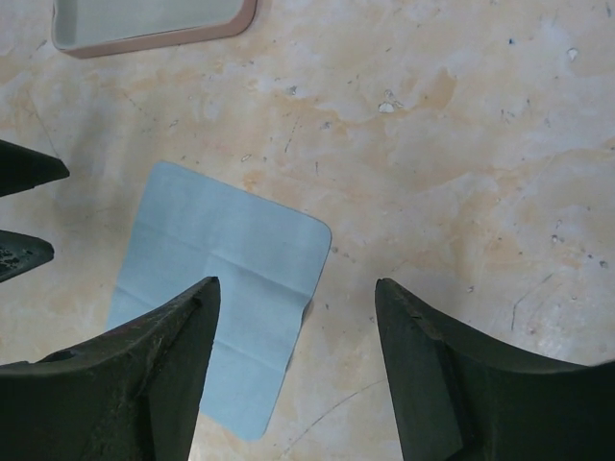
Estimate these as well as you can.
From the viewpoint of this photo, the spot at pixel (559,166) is 0.166 m away.
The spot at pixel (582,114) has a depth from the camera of 0.164 m.
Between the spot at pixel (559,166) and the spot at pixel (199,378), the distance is 0.172 m.
